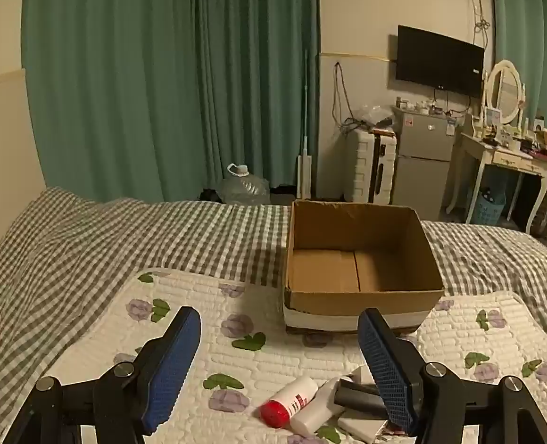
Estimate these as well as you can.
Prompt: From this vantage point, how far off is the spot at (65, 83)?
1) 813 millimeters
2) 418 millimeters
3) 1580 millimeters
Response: 1

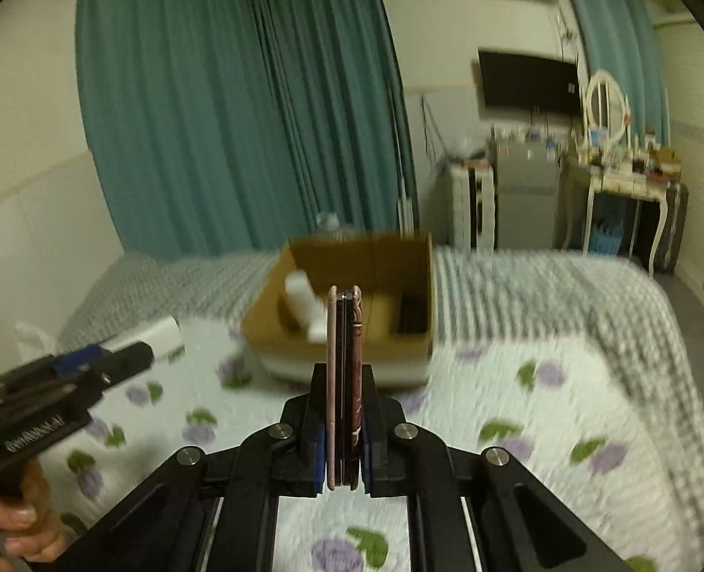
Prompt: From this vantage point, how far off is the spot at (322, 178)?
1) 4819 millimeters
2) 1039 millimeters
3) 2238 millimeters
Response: 3

